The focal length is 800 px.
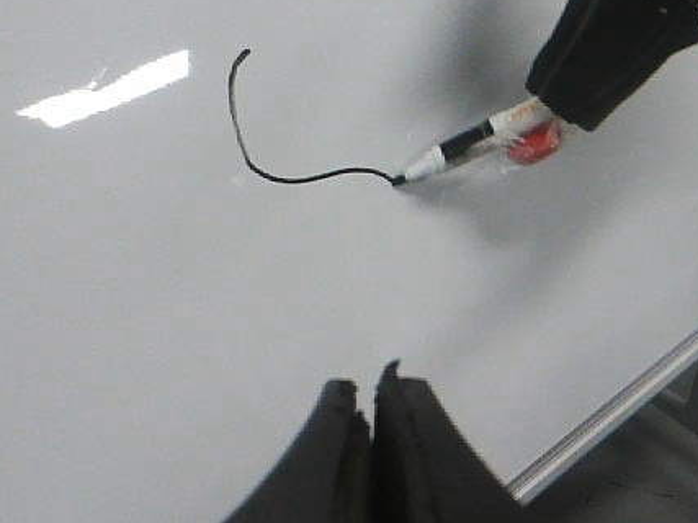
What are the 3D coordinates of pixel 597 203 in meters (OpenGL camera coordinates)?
(0.148, 0.035, -0.472)

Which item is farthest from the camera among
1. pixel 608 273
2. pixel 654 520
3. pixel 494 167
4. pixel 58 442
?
pixel 654 520

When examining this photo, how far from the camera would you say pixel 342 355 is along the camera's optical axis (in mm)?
399

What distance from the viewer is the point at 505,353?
44.6cm

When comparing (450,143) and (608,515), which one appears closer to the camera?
(450,143)

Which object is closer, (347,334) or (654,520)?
(347,334)

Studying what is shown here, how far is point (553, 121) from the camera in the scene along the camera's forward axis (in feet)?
1.27

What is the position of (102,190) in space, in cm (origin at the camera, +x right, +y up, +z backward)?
(-10.4, 3.0, -34.4)

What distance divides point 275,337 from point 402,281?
7.5 cm

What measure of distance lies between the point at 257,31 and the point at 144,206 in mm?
96

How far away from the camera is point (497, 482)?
90mm

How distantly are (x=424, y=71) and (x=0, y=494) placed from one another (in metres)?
0.28

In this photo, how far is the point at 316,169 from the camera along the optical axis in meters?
0.39

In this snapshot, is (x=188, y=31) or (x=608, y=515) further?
(x=608, y=515)

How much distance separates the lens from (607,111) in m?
0.37

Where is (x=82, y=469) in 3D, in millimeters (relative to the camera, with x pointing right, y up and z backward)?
(-112, -88, -345)

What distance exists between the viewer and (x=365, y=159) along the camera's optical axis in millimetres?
401

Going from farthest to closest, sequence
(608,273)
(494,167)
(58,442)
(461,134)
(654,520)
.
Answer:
(654,520) > (608,273) > (494,167) > (461,134) > (58,442)

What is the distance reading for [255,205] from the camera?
0.38 metres

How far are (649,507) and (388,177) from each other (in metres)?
1.12

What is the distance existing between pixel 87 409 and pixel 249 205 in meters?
0.11

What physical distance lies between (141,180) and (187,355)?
80mm

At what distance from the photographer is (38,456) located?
0.34 m
